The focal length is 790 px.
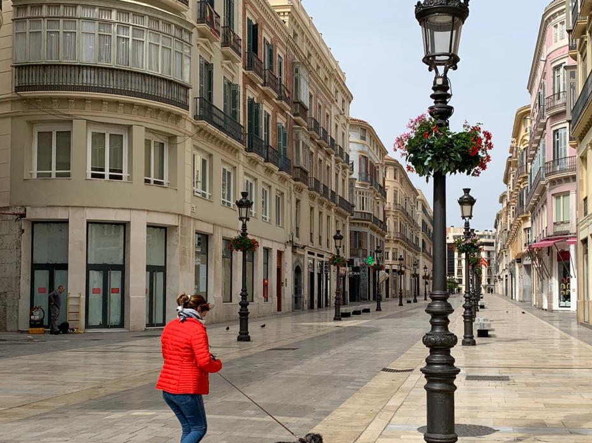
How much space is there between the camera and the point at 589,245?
2948 centimetres

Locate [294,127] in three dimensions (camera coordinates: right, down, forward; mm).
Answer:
(-85, -5673, 48259)

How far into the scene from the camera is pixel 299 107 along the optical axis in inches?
1890

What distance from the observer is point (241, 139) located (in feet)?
121

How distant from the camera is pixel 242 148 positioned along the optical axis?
121 feet

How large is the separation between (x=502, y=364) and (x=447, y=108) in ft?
30.2

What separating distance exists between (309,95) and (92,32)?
25997 millimetres

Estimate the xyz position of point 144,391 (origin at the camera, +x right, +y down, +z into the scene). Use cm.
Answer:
(-235, 265, 1257)

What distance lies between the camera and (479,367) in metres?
15.1

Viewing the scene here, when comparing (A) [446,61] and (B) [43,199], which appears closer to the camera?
(A) [446,61]

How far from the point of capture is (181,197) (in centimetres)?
3028

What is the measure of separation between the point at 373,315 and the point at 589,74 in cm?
1927

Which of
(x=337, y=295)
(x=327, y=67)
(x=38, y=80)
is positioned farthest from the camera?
(x=327, y=67)

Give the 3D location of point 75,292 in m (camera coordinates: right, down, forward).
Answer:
(-7.35, 2.40, 27.24)

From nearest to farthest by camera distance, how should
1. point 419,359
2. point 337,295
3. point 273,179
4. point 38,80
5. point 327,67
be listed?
1. point 419,359
2. point 38,80
3. point 337,295
4. point 273,179
5. point 327,67

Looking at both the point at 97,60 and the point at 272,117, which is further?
the point at 272,117

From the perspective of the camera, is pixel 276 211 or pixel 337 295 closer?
pixel 337 295

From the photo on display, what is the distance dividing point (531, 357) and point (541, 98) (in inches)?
1572

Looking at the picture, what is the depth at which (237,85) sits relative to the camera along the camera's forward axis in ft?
121

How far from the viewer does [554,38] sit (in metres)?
48.0

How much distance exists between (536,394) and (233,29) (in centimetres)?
2826

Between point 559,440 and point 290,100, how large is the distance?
130 ft

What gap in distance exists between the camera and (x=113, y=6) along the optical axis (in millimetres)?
27847
